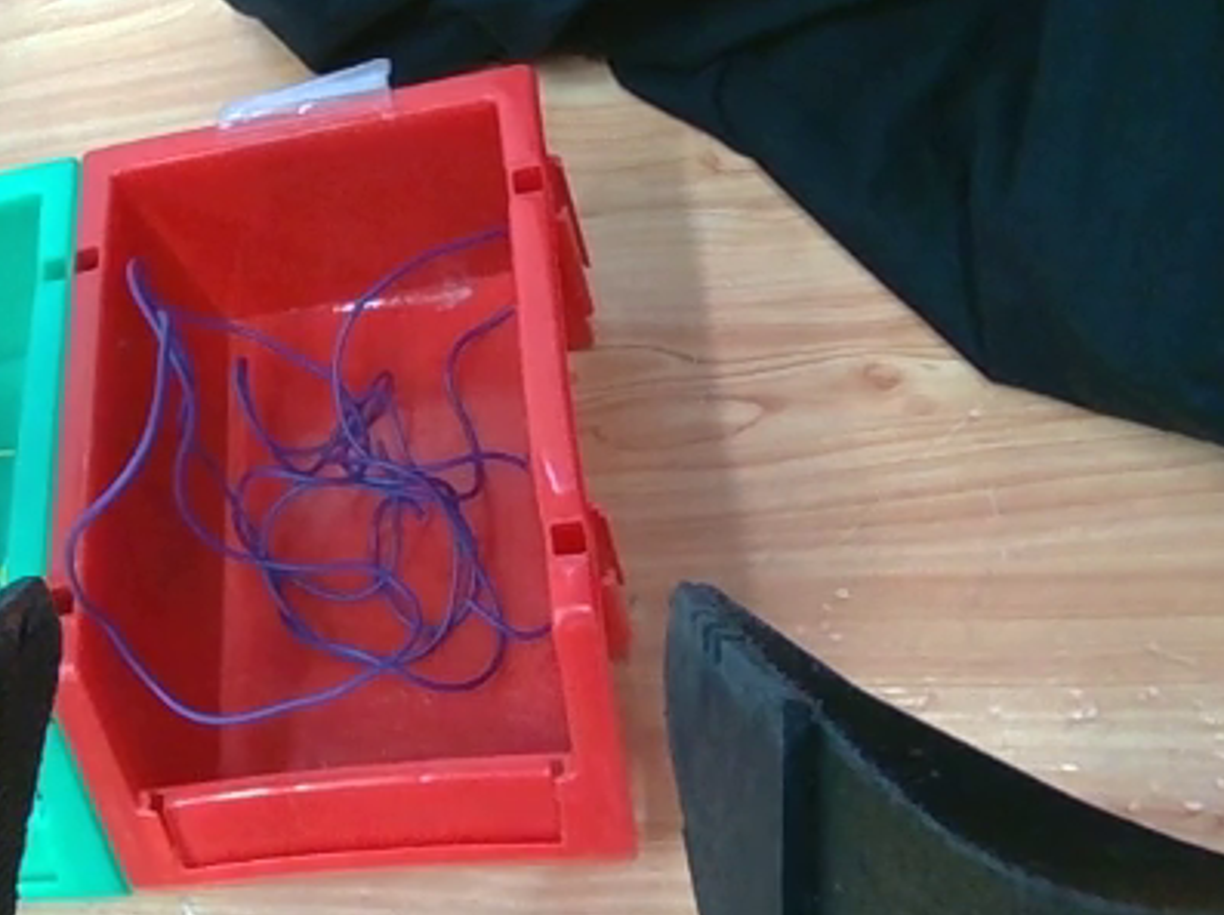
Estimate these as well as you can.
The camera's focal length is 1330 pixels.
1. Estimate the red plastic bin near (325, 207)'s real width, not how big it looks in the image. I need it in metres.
0.118 m or so.
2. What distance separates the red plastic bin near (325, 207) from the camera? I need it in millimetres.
353 mm or so.
